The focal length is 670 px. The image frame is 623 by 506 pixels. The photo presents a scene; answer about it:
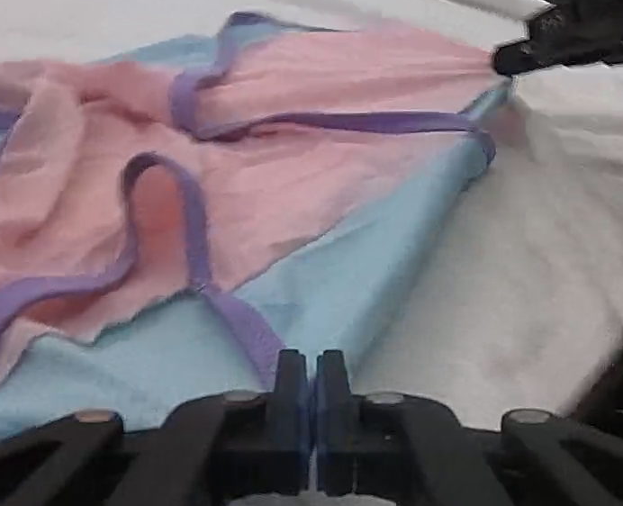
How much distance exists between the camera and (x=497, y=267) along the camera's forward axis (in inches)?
10.77

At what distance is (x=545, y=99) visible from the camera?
470 mm

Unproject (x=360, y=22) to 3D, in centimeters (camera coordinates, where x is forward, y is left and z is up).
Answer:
(56.4, -4.3, 20.0)

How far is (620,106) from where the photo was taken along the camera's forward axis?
19.55 inches

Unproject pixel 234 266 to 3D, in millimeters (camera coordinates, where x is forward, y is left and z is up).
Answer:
(222, 25, -5)

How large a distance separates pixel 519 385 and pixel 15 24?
408mm

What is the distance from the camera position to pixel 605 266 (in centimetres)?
28.8

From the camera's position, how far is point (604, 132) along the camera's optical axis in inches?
17.43

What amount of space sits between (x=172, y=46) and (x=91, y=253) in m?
0.221

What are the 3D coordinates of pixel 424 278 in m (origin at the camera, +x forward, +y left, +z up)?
(0.254, -0.043, -0.010)

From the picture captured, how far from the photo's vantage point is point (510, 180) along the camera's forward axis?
0.342m

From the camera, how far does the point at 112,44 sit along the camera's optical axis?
42.1cm

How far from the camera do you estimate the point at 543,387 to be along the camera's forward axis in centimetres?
21.9

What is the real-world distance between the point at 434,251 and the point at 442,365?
0.212ft

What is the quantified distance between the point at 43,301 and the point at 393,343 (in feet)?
0.363

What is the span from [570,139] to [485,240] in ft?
0.551

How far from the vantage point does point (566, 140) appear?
1.344ft

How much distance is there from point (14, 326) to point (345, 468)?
11.8cm
